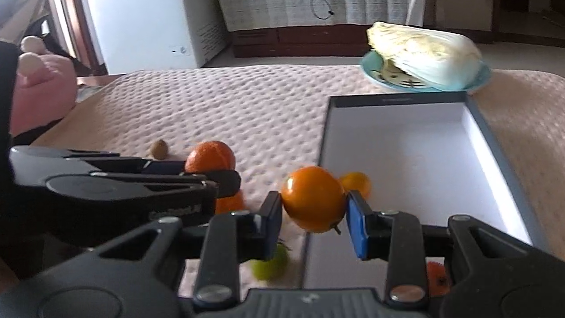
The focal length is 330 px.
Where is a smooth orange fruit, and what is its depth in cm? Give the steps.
Pixel: (312, 196)
Edge pixels: (294, 221), (333, 176)
Size in pixels = √((333 − 294)² + (221 − 176)²) = 60 px
Actual size ≈ 2.6 cm
Distance = focal length × actual size / size in pixels = 330 × 2.6 / 60 = 14.3 cm
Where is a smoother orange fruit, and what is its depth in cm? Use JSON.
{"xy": [209, 156], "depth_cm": 22.2}
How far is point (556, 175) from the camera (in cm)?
28.4
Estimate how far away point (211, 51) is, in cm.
204.6
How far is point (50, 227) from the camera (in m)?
0.095
